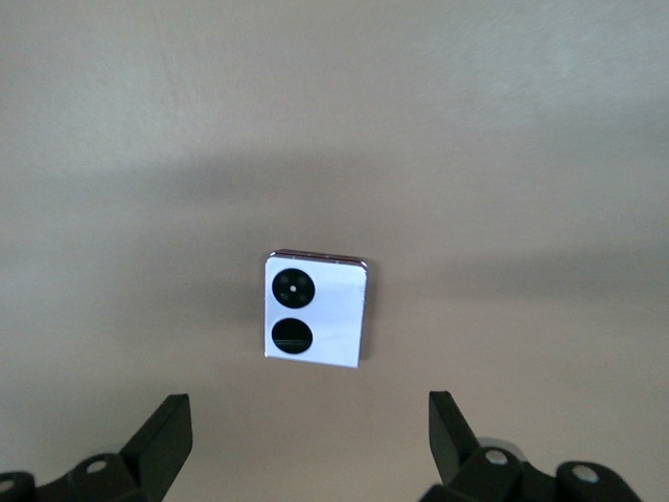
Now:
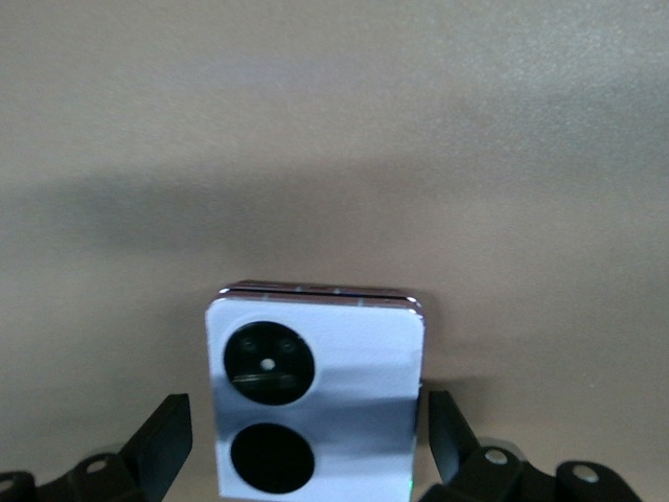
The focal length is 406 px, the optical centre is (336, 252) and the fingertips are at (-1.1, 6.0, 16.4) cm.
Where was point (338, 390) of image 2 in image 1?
[325, 302]
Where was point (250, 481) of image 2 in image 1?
[280, 347]
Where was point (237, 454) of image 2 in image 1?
[275, 333]
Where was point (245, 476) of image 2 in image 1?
[277, 345]
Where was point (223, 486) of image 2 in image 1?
[266, 350]
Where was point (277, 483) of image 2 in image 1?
[293, 348]
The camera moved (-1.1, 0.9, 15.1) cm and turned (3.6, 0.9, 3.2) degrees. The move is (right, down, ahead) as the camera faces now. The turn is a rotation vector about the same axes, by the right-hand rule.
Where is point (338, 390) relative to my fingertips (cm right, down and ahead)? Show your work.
In image 1: (325, 302)
Lens distortion: small
Corrected for the turn = (325, 302) rotated by (-3.6, -0.9, -3.2) degrees = (322, 329)
Disparity in y = 329 - 390 = -61 px
Pixels from centre = 329 - 252 = 77 px
Depth = (focal length * move down - pixels from centre * move ahead) / disparity = (406 * 0.9 - 77 * 15.1) / (-61) = (365.4 - 1162.7) / (-61) = -797.3 / (-61) = 13.1 cm
Right of the camera = (x - centre x) * depth / focal length = (338 - 336) * 13.1 / 406 = 0.1 cm
Down from the camera = (y - centre y) * depth / focal length = (390 - 252) * 13.1 / 406 = 4.5 cm
Offset = (right, down, depth) - fingertips = (0.1, 4.5, 13.1) - (-1.1, 6.0, 16.4) = (1.2, -1.5, -3.3) cm
Between the fingers? no
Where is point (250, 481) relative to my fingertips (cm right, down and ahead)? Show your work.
In image 1: (280, 347)
Lens distortion: small
Corrected for the turn = (280, 347) rotated by (-3.6, -0.9, -3.2) degrees = (279, 378)
Disparity in y = 378 - 481 = -103 px
Pixels from centre = 378 - 252 = 126 px
Depth = (focal length * move down - pixels from centre * move ahead) / disparity = (406 * 0.9 - 126 * 15.1) / (-103) = (365.4 - 1902.6) / (-103) = -1537.2 / (-103) = 14.9 cm
Right of the camera = (x - centre x) * depth / focal length = (250 - 336) * 14.9 / 406 = -3.2 cm
Down from the camera = (y - centre y) * depth / focal length = (481 - 252) * 14.9 / 406 = 8.4 cm
Offset = (right, down, depth) - fingertips = (-3.2, 8.4, 14.9) - (-1.1, 6.0, 16.4) = (-2.1, 2.4, -1.5) cm
Between the fingers? no
